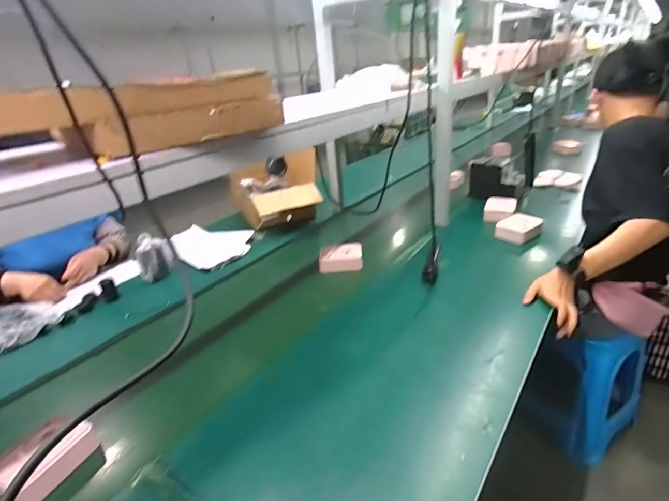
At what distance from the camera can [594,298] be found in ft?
3.665

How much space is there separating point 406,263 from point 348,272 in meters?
0.178

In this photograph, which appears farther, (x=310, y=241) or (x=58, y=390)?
(x=310, y=241)

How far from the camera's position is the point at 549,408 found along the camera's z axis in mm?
1224

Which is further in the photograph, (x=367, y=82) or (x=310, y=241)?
(x=310, y=241)

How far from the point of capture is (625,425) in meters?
1.315

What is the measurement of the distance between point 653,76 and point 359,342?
1090 mm

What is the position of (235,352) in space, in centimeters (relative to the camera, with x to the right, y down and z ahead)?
(-22.7, 23.3, 90.3)

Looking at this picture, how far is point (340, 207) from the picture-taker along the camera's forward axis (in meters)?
1.613

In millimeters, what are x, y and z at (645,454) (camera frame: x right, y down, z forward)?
(991, 651, 1232)

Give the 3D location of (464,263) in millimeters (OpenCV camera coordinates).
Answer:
(372, 39, 1125)

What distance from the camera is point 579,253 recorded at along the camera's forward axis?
0.895 m

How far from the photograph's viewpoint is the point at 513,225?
121.4 centimetres

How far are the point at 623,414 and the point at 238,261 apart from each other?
136.8 centimetres

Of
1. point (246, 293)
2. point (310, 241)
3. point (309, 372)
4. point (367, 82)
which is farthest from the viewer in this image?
point (310, 241)

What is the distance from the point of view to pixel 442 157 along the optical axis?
1304 mm

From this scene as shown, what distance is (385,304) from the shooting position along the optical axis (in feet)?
3.090

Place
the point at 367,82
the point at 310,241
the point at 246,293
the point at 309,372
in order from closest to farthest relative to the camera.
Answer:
the point at 309,372 → the point at 367,82 → the point at 246,293 → the point at 310,241

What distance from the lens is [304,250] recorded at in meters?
1.344

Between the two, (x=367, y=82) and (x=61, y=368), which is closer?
(x=61, y=368)

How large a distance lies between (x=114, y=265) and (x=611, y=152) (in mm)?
1540

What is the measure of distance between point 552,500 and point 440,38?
1.374 meters

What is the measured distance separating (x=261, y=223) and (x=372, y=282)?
22.41 inches
